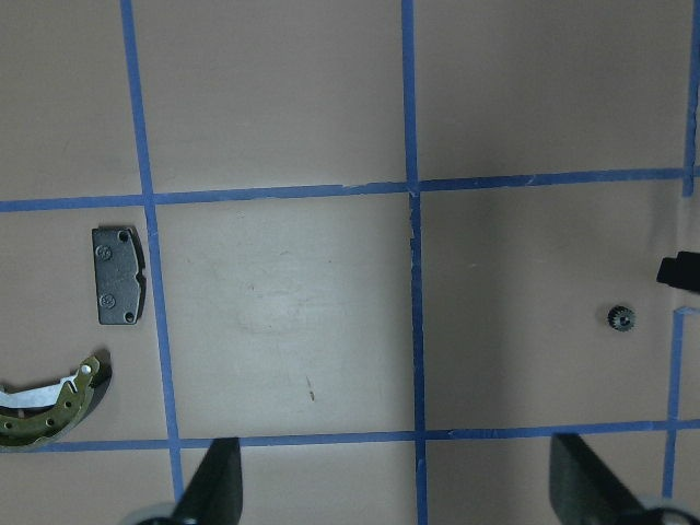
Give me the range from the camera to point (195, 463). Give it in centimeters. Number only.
50.1

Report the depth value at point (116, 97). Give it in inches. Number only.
17.5

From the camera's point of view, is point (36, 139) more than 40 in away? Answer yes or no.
no

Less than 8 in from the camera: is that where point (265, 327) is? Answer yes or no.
no

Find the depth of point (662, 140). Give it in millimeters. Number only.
441

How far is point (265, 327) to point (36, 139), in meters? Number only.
0.265

